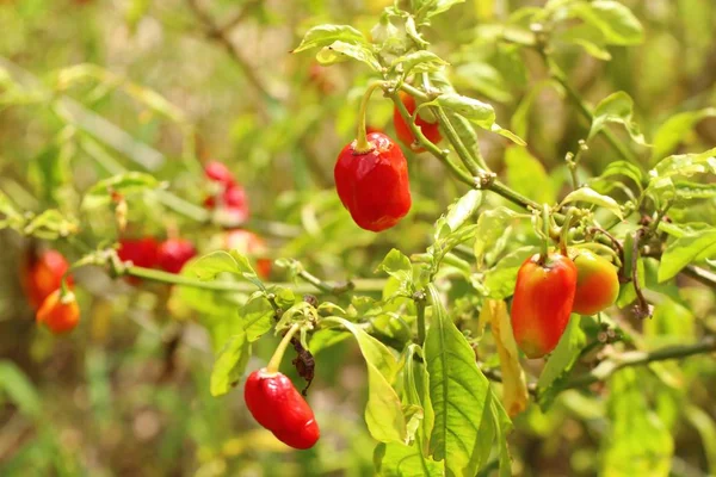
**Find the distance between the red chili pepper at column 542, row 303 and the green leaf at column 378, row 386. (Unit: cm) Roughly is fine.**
Just about 6 cm.

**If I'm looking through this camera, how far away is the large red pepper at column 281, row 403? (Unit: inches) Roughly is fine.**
Maybe 17 in.

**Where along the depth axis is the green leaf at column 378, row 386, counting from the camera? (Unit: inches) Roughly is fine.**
I'd say 16 in.

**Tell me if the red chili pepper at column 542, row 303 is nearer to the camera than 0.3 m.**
nope

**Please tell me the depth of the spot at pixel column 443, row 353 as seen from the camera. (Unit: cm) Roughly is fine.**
It's 42 cm away.

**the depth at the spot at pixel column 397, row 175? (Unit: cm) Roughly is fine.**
Somewhere near 44 cm.

